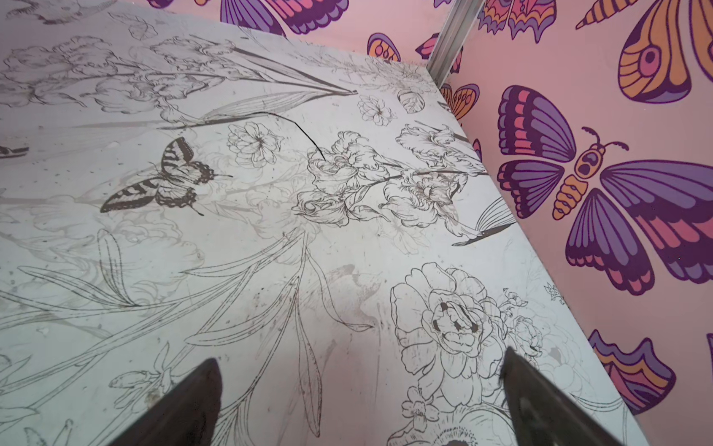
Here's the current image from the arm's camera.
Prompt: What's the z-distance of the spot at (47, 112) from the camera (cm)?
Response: Roughly 24.5 centimetres.

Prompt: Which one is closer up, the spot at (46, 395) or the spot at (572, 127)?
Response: The spot at (46, 395).

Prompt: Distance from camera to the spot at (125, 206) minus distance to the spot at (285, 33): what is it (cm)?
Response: Roughly -25.3 centimetres.

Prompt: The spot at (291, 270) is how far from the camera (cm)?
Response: Roughly 22.3 centimetres.

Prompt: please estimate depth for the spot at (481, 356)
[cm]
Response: Roughly 22.5 centimetres.

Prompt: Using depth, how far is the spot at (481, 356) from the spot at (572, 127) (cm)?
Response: Roughly 28.0 centimetres.

